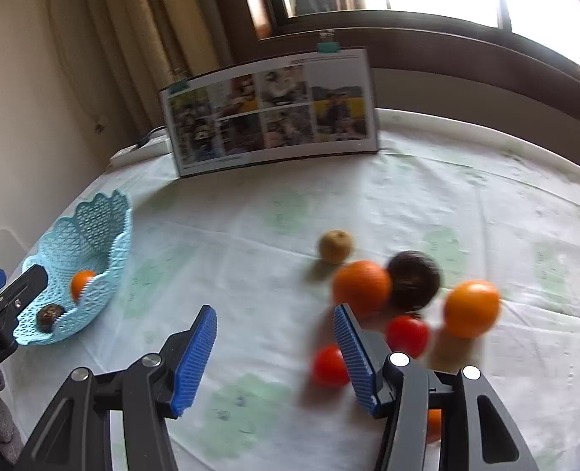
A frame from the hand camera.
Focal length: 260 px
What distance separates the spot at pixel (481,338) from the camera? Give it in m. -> 0.130 m
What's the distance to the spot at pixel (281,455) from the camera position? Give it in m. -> 0.106 m
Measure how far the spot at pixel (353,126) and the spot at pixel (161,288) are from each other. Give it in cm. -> 28.8 cm
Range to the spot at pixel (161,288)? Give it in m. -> 0.211 m
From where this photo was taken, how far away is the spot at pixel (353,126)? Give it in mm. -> 303 mm
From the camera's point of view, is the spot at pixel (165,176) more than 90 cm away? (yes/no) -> no
